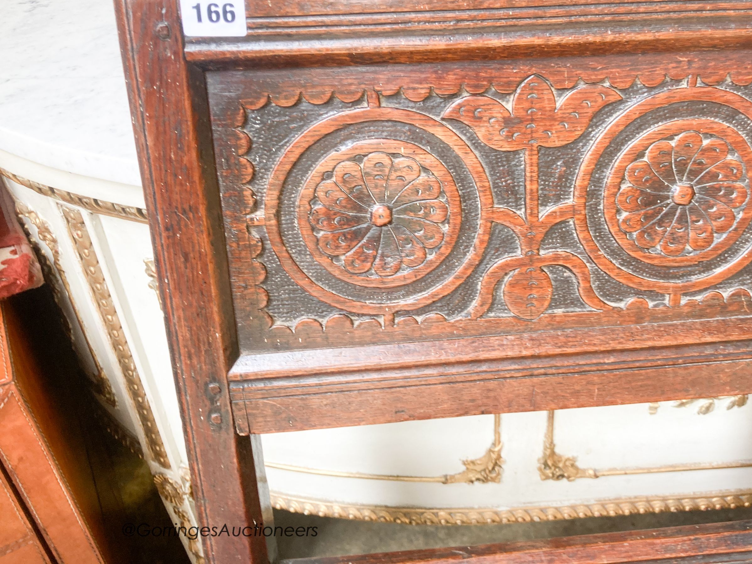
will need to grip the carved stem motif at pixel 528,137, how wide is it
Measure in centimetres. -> 8.8 cm
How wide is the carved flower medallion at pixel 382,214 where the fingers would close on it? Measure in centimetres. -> 8.8 cm
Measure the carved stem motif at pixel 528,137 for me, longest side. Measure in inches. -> 5.4 in
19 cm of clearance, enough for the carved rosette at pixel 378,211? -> yep
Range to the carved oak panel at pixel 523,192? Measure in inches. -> 26.1 in
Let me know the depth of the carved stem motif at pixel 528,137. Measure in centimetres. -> 64.6 cm
